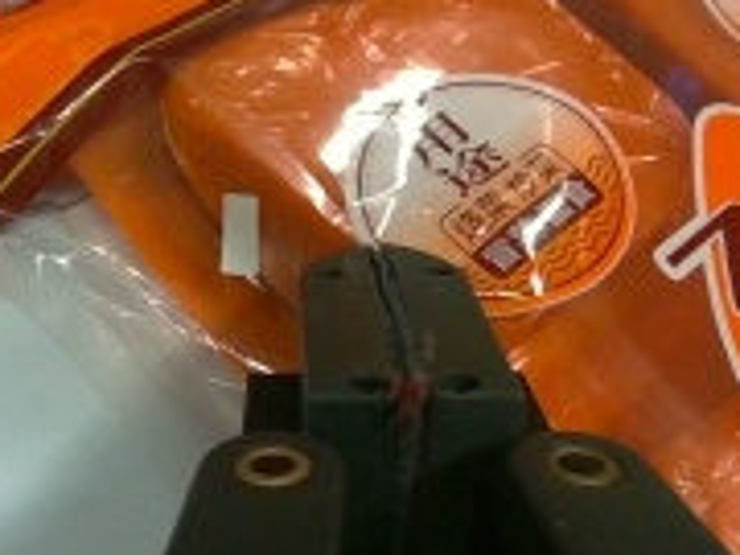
distance camera to the spot at column 277, row 252 - 0.102 m
true distance the spot at column 577, row 199 to the spot at column 705, row 376 - 0.023 m
the spot at column 2, row 6 or the spot at column 705, row 376 farther away - the spot at column 2, row 6
lens-to-spot at column 47, row 544 distance - 0.104 m
